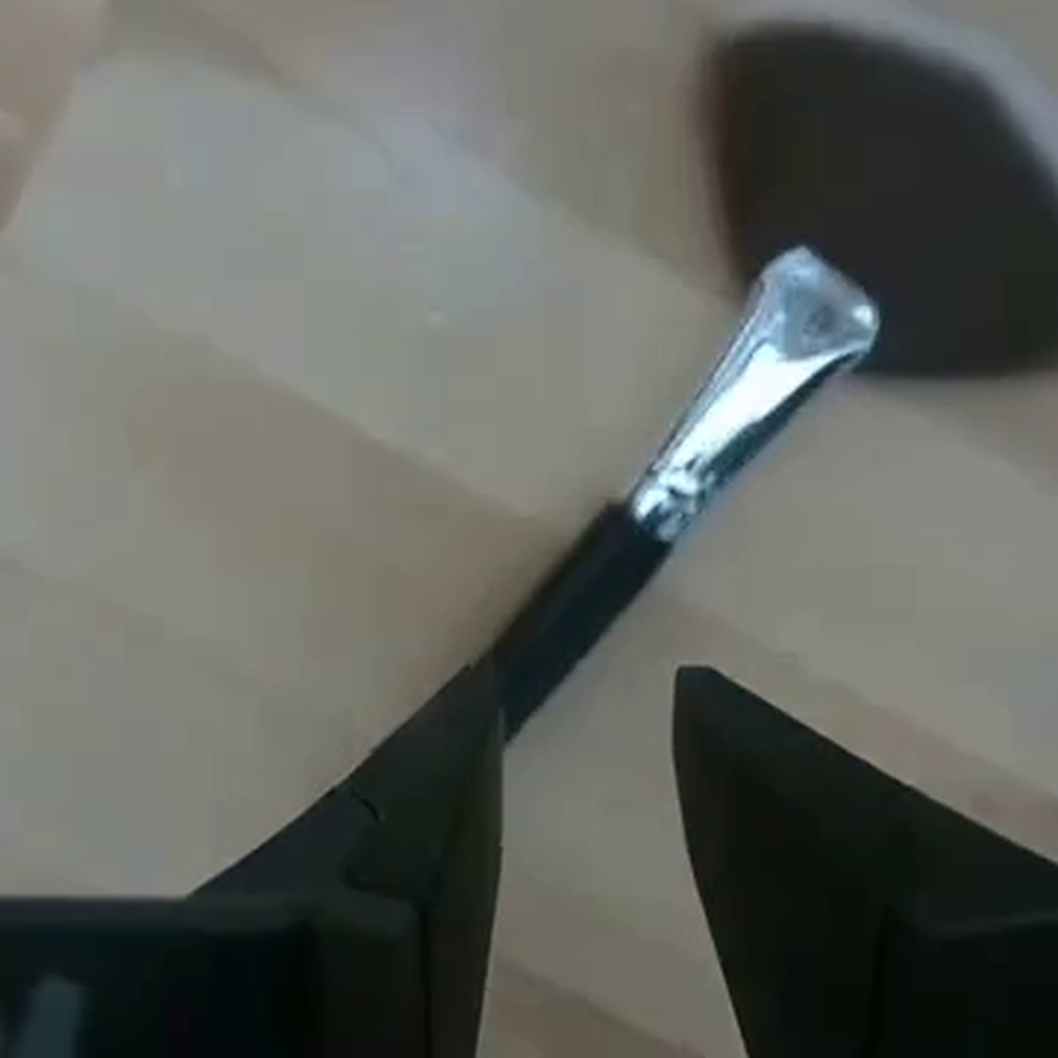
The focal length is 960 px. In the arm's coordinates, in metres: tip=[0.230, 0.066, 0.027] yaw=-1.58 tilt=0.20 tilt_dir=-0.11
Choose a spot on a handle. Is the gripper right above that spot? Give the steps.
Handle: at (553, 601)
Going straight down, the gripper lands at: (559, 608)
Error right in the picture ≈ 0.000 m
Error up in the picture ≈ 0.001 m
Picture right, in the arm's axes = (cos(yaw), sin(yaw)) = (cos(-1.58), sin(-1.58)) = (-0.009, -1.000)
Picture up, in the arm's axes = (-sin(yaw), cos(yaw)) = (1.000, -0.009)
Move = error right × picture right + error up × picture up = 0.000 × (-0.009, -1.000) + 0.001 × (1.000, -0.009) = (0.001, 0.000) m
New position = tip + move = (0.230, 0.066) + (0.001, 0.000) = (0.231, 0.066) m
Distance to move = √(0.001² + 0.000²) = 0.001 m
Lined up (within 0.02 m)? 0.001 < 0.02, so yes
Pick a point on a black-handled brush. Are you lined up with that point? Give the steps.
Black-handled brush: at (747, 398)
Going straight down, the gripper lands at: (559, 608)
Error right in the picture ≈ 0.031 m
Error up in the picture ≈ 0.032 m
Picture right, in the arm's axes = (cos(yaw), sin(yaw)) = (cos(-1.58), sin(-1.58)) = (-0.009, -1.000)
Picture up, in the arm's axes = (-sin(yaw), cos(yaw)) = (1.000, -0.009)
Move = error right × picture right + error up × picture up = 0.031 × (-0.009, -1.000) + 0.032 × (1.000, -0.009) = (0.032, -0.031) m
New position = tip + move = (0.230, 0.066) + (0.032, -0.031) = (0.262, 0.035) m
Distance to move = √(0.032² + (-0.031)²) = 0.045 m
Lined up (within 0.02 m)? 0.045 ≥ 0.02, so no
